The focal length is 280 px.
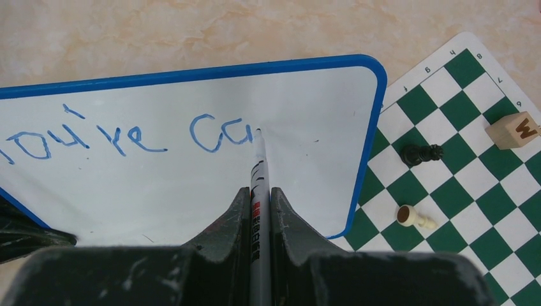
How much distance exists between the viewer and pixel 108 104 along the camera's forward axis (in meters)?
0.170

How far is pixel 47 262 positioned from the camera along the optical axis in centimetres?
3.4

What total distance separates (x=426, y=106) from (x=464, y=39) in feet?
0.326

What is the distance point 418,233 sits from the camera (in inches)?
12.67

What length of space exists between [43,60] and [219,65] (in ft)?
0.739

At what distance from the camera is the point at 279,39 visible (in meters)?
0.343

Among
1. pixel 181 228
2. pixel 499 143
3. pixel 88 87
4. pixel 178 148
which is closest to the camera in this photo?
pixel 88 87

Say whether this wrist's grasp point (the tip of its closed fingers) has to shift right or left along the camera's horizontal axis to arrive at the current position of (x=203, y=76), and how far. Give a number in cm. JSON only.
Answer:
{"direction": "left", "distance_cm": 3.5}

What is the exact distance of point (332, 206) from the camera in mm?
257

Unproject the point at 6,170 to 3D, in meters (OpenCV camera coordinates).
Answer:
(-0.200, 0.012, 0.206)

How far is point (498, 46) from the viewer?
1.104ft

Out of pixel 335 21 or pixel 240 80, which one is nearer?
pixel 240 80

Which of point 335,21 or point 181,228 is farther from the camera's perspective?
point 335,21

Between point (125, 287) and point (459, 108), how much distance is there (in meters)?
0.394

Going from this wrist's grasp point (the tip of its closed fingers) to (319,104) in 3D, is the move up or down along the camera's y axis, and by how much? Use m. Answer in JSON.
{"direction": "up", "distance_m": 0.052}

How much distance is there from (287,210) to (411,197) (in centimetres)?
27.4

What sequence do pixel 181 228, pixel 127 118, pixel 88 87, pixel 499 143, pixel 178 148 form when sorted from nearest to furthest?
pixel 88 87, pixel 127 118, pixel 178 148, pixel 181 228, pixel 499 143

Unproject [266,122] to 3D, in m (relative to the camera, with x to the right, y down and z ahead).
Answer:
(-0.003, -0.021, 0.184)

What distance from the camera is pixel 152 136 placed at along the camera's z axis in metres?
0.190

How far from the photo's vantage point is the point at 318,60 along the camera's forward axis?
0.156m

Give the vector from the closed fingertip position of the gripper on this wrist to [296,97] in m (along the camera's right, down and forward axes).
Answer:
(0.020, -0.056, 0.021)

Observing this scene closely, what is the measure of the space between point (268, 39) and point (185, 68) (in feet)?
0.360

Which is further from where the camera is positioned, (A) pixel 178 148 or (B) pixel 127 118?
(A) pixel 178 148

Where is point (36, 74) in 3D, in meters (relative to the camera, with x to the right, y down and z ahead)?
(-0.298, -0.102, 0.346)

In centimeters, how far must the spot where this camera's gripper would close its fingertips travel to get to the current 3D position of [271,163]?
6.3

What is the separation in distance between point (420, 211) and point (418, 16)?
0.241m

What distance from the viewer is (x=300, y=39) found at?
0.343 metres
